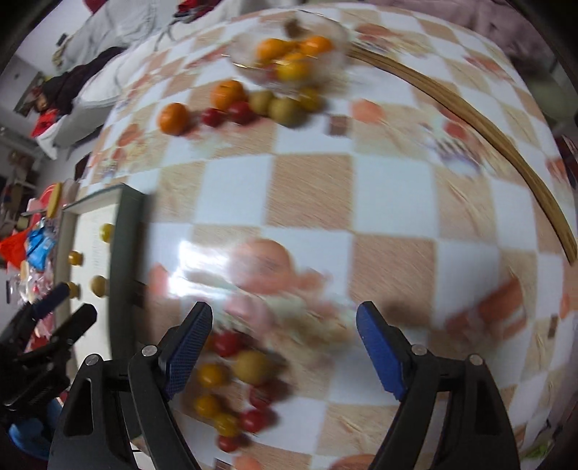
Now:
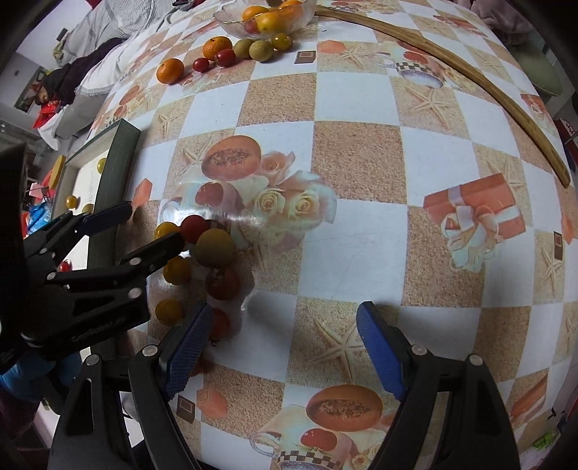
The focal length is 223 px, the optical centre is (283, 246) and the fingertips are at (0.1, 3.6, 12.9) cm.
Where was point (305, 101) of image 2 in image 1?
[341, 200]
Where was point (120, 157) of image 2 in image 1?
[126, 228]
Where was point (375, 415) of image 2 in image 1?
out of view
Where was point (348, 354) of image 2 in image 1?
[364, 436]
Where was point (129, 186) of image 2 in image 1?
[141, 264]
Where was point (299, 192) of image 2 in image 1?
[333, 317]
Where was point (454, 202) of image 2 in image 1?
[470, 318]
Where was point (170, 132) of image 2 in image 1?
[181, 210]
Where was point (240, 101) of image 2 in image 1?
[264, 186]
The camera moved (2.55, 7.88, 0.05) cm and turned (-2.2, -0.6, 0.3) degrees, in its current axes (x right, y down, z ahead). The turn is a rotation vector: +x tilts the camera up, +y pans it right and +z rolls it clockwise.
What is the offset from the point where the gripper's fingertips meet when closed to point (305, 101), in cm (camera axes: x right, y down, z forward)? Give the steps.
Same point in image 1: (341, 200)
Lens distortion: too large to triangulate
Estimated depth ≈ 15.3 cm
Right of the camera ≈ 1.7 cm
Down from the camera ≈ -11.9 cm
Offset = (right, down, depth) − fingertips = (1.7, -11.9, 15.3) − (0.1, 3.6, 12.9) = (1.6, -15.5, 2.4) cm
Is that point where the fingertips would close? no
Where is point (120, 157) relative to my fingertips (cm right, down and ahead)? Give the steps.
Same point in image 1: (126, 228)
Lens distortion: too large to triangulate
Estimated depth ≈ 18.5 cm
Right of the camera ≈ -18.3 cm
Down from the camera ≈ -10.1 cm
Offset = (right, down, depth) − fingertips = (-18.3, -10.1, 18.5) − (0.1, 3.6, 12.9) = (-18.4, -13.7, 5.6) cm
Is that point where the fingertips would close? no
